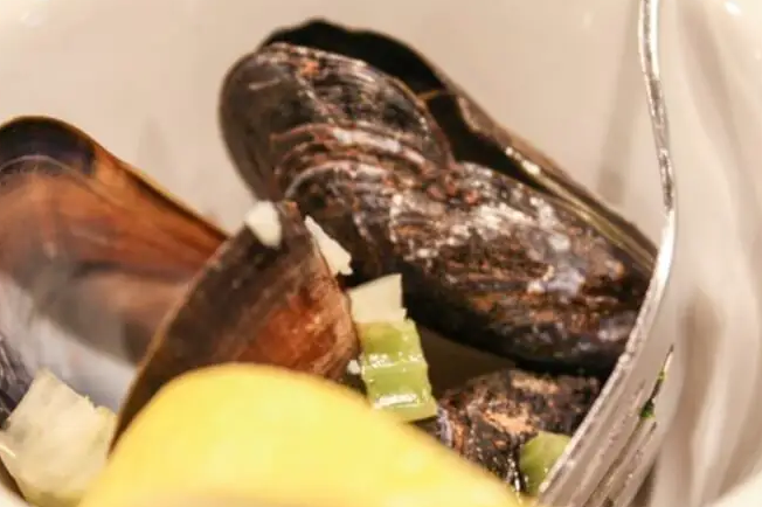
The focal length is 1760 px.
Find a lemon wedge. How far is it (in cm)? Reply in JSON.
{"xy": [307, 494], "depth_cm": 17.2}
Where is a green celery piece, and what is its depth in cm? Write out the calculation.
Position in the image: (395, 369)
Edges: (376, 323), (415, 421)
Size in the image = sqrt((415 - 376)**2 + (421 - 323)**2) = 105 px
Real size ~ 1.4 cm
Depth = focal length * real size / size in the image = 1760 * 1.4 / 105 = 23.5 cm
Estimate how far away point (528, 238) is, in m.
0.25
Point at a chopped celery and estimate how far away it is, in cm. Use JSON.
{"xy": [54, 444], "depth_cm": 22.2}
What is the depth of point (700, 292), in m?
0.26
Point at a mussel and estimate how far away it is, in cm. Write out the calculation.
Position in the image: (430, 210)
Edges: (230, 74), (623, 344)
Size in the image = sqrt((623 - 230)**2 + (344 - 74)**2) = 477 px
Real size ~ 6.8 cm
Depth = focal length * real size / size in the image = 1760 * 6.8 / 477 = 25.1 cm
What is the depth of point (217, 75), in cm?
27.1
